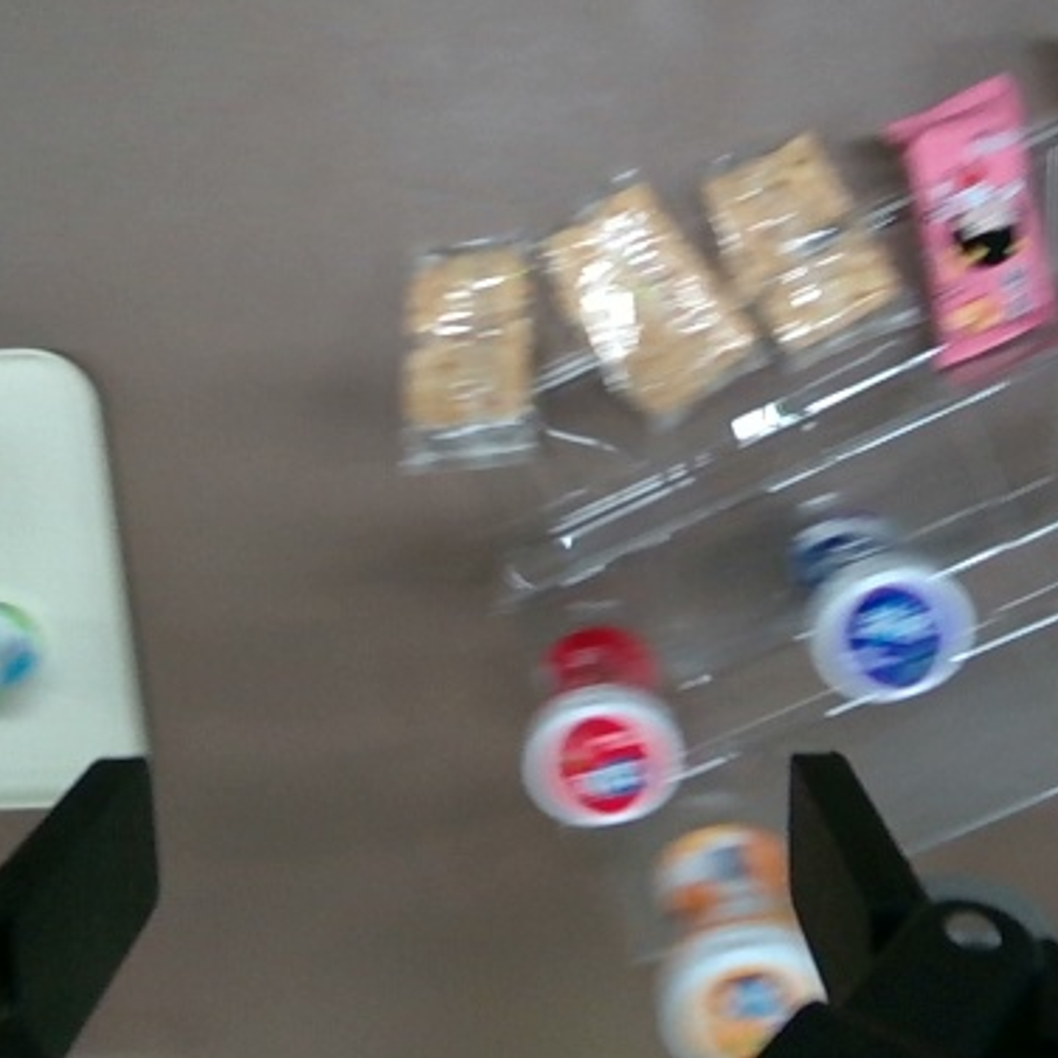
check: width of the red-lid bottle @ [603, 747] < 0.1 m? Yes
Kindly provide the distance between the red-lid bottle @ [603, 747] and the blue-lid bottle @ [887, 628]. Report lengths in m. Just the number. 0.120
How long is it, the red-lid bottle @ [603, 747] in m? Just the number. 0.089
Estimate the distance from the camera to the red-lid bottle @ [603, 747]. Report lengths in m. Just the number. 0.430
